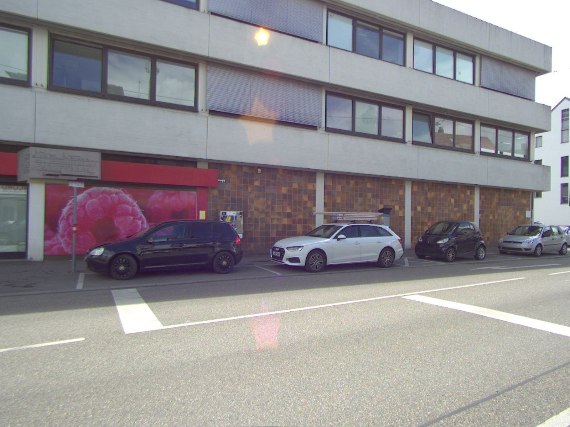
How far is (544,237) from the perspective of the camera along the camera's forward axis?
17186 mm

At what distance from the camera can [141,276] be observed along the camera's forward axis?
859 centimetres

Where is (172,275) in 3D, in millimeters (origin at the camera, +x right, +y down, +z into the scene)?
(-2868, 1538, 8888)

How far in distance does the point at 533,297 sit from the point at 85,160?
1241 centimetres

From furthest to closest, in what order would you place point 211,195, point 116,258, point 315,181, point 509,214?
point 509,214, point 315,181, point 211,195, point 116,258

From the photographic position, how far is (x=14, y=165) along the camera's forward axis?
1038 centimetres

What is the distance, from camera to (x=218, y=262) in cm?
968

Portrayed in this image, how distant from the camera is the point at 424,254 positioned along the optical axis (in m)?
14.8

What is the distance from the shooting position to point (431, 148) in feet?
59.0

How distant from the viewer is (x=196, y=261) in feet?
30.6

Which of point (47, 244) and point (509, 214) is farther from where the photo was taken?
point (509, 214)

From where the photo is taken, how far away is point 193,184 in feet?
43.1

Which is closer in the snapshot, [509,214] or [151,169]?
[151,169]

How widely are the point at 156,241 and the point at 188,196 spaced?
4.42m

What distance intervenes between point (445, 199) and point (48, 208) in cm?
1825

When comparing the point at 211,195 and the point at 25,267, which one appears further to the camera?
the point at 211,195

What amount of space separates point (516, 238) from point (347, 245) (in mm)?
10645

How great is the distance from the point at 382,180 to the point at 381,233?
5981mm

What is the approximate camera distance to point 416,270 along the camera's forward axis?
429 inches

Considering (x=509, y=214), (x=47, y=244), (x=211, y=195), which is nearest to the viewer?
(x=47, y=244)

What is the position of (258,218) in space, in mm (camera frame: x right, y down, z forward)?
(-1101, 186, 14348)

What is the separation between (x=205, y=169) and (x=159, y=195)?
6.21ft

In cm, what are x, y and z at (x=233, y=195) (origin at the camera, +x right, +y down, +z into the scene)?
(-205, -67, 1379)
